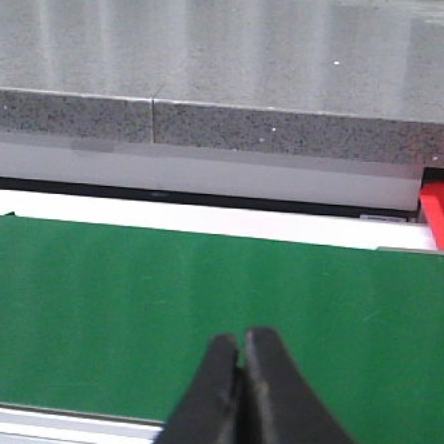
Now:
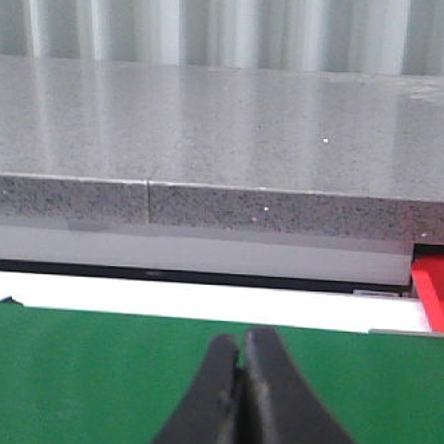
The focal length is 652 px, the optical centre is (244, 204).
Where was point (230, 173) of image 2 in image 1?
[237, 92]
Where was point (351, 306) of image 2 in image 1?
[358, 226]
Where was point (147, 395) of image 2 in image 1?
[151, 302]
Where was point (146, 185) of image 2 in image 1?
[151, 103]
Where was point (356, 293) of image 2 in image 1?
[363, 218]
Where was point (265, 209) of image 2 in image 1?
[273, 129]
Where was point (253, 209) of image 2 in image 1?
[261, 129]
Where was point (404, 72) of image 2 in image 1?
out of view
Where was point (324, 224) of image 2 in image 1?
[332, 145]
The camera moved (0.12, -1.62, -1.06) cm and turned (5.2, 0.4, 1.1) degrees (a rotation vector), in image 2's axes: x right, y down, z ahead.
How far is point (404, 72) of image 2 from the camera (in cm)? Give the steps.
Same point in image 1: out of view, so can't triangulate
Depth by eye ≈ 100.1 cm
